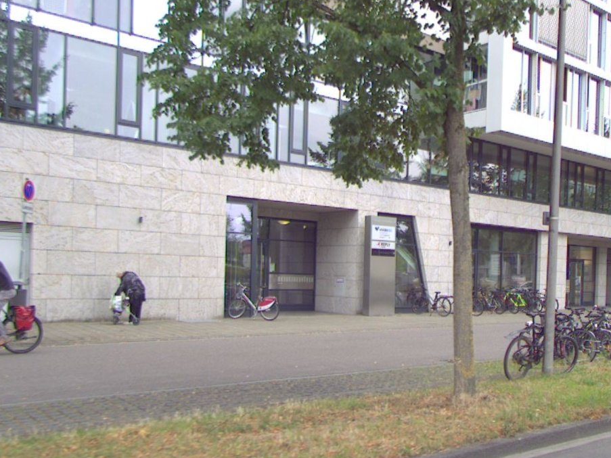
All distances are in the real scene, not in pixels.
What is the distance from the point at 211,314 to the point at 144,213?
346 centimetres

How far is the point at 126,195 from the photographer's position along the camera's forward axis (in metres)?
19.1

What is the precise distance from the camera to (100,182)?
61.3ft

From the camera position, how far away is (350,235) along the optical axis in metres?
24.2

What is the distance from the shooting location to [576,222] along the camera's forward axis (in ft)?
104

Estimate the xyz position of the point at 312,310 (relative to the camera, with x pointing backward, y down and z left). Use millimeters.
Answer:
(-25075, 2930, -298)

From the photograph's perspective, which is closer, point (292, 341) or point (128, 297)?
point (292, 341)

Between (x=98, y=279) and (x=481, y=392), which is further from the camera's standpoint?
(x=98, y=279)

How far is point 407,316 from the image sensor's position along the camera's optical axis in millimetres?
22594

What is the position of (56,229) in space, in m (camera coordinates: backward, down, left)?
(-18.02, 0.06, 6.37)

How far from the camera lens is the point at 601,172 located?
36.1 meters

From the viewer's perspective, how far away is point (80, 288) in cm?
1826

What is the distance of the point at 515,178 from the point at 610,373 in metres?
25.3

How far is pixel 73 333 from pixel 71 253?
324cm

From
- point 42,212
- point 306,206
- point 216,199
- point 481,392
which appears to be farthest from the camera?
point 306,206

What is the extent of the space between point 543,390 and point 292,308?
683 inches

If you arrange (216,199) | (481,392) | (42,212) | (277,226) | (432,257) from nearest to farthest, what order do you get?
1. (481,392)
2. (42,212)
3. (216,199)
4. (432,257)
5. (277,226)

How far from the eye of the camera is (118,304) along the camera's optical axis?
17.9 metres

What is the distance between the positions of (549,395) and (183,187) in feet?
46.6

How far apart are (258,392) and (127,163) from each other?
38.1ft

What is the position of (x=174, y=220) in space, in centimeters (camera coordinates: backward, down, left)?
(-1984, -22, 372)

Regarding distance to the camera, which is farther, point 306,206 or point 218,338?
point 306,206

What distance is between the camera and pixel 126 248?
62.3ft
